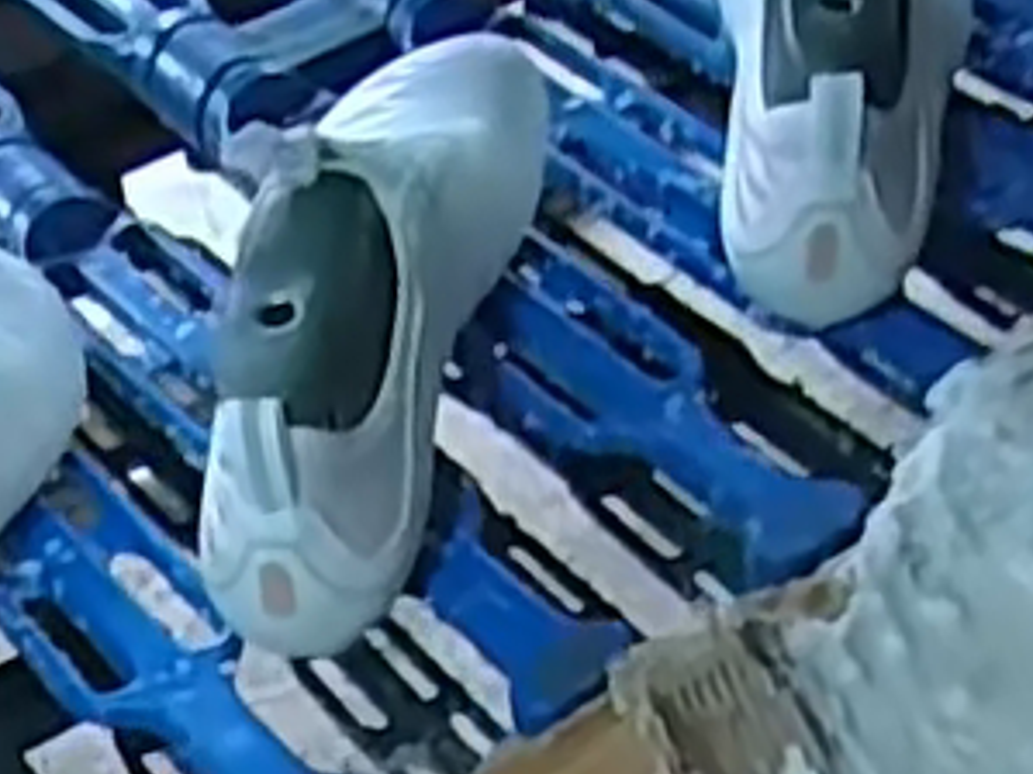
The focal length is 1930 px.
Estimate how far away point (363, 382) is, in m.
0.596
